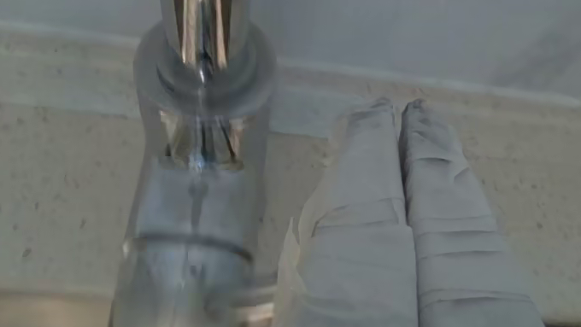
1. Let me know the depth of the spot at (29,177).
About 0.272 m.
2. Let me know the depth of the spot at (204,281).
About 0.186 m.
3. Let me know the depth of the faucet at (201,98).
About 0.176 m.
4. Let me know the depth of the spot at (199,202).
About 0.193 m.
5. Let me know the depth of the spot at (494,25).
About 0.243 m.
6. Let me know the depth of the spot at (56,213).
About 0.268 m.
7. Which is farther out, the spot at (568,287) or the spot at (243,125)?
The spot at (568,287).
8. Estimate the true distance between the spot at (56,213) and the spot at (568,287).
About 0.269 m.
